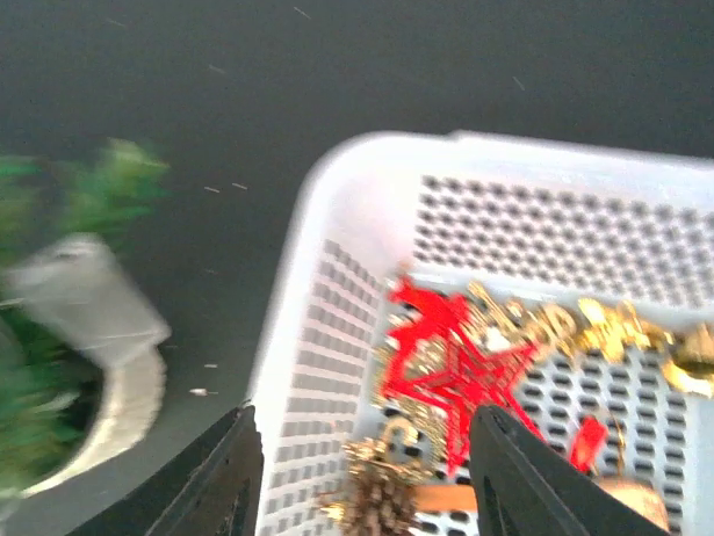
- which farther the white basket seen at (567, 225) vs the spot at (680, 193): the white basket seen at (567, 225)
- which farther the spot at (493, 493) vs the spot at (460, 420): the spot at (460, 420)
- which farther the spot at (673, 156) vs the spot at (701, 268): the spot at (673, 156)
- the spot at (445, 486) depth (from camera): 25.5 centimetres
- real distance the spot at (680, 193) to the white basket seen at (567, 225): 4.8 centimetres
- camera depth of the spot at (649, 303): 26.4 centimetres
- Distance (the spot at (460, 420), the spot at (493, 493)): 18.4 centimetres
